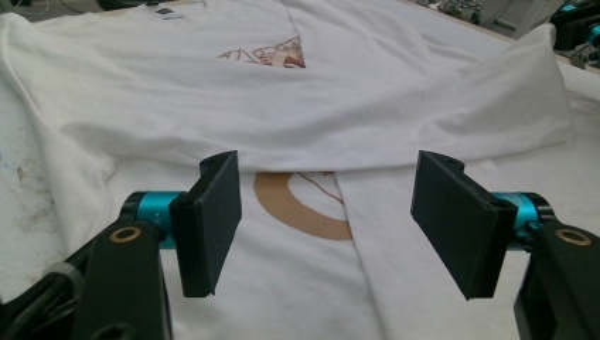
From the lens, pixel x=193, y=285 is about 7.8 centimetres away.
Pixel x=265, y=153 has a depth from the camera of 21.6 centimetres.
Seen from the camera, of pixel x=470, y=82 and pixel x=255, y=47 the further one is pixel x=255, y=47.
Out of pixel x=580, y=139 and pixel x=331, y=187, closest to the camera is pixel x=331, y=187.
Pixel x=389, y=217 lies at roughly 18.9 centimetres from the camera.
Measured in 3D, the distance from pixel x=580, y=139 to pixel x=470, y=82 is 12.0 centimetres.
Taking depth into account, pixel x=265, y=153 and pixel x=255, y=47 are 18.3 centimetres apart.
